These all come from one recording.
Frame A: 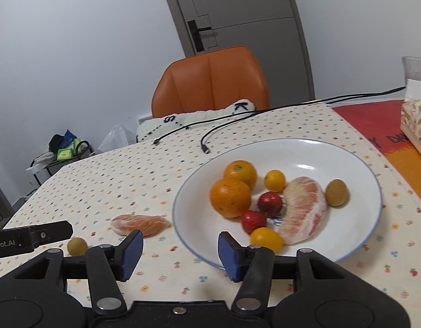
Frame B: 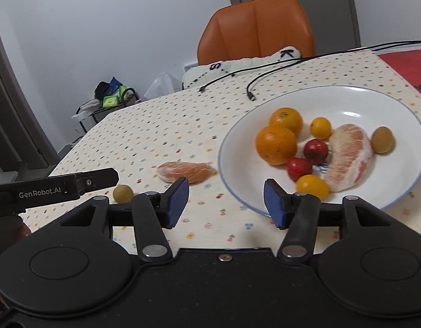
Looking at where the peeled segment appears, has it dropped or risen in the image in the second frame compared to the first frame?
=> risen
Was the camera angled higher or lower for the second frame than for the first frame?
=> lower
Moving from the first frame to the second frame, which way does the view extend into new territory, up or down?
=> down
